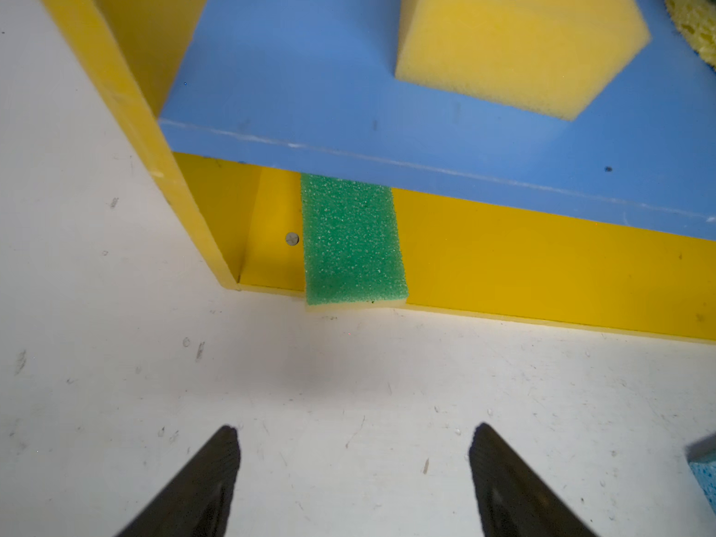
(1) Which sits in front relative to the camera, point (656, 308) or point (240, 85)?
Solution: point (240, 85)
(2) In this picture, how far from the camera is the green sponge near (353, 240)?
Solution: 21.2 centimeters
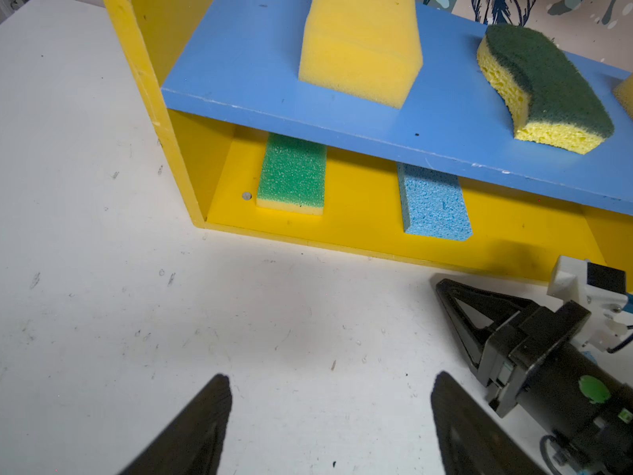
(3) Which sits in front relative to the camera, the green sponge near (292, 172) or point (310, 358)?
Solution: point (310, 358)
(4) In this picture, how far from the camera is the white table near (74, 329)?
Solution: 21.6 centimeters
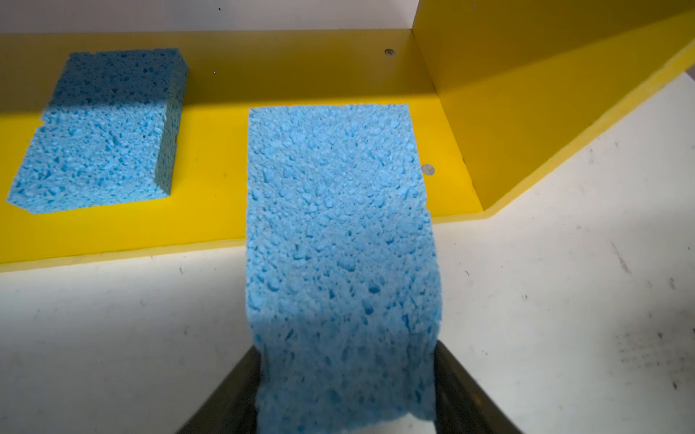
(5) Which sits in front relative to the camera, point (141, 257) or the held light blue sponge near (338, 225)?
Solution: the held light blue sponge near (338, 225)
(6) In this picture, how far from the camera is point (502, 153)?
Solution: 14.9 centimeters
